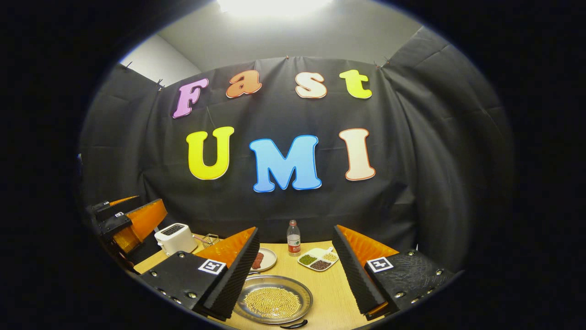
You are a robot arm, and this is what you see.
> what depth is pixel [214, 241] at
25.1 inches.
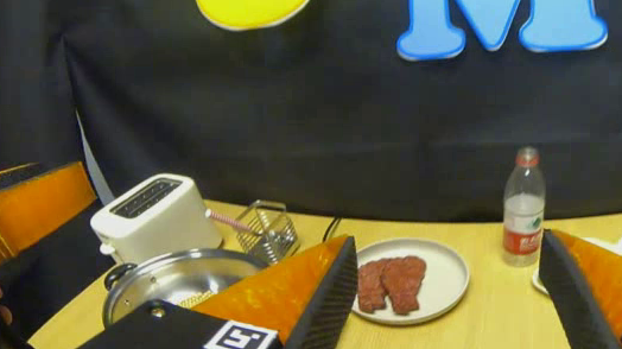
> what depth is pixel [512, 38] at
18.7 inches.
